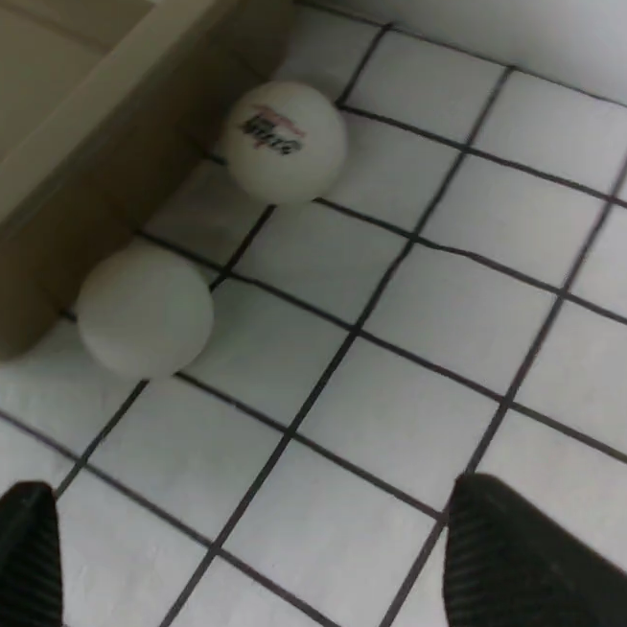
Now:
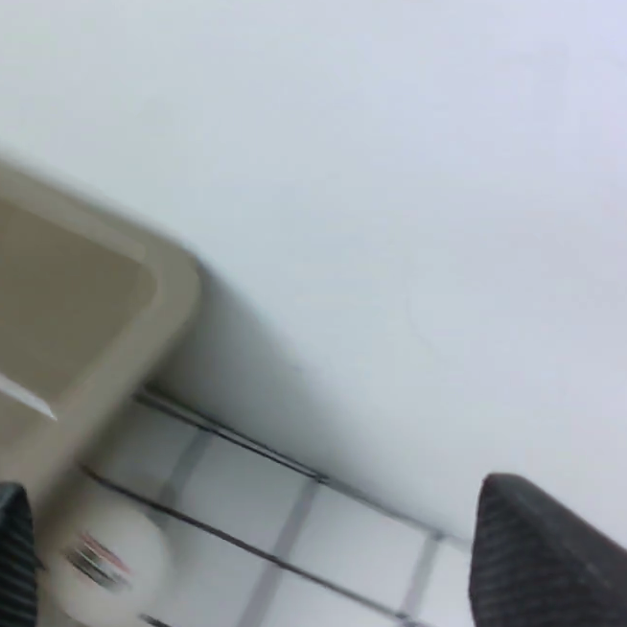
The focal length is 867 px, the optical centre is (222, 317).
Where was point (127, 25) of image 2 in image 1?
out of view
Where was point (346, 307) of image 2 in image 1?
out of view
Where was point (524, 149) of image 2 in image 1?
out of view
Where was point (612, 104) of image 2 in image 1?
out of view
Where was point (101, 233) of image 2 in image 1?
out of view
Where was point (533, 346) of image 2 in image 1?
out of view
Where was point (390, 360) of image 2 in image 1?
out of view
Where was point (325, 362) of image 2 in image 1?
out of view
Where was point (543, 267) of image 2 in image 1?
out of view
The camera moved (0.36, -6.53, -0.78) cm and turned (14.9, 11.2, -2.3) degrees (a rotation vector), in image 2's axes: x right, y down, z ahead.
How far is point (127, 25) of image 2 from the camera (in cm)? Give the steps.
Match in image 1: out of view, so can't triangulate
Depth by eye ≈ 25.0 cm
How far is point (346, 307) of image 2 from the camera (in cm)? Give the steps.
Match in image 1: out of view, so can't triangulate
Depth by eye ≈ 27.7 cm
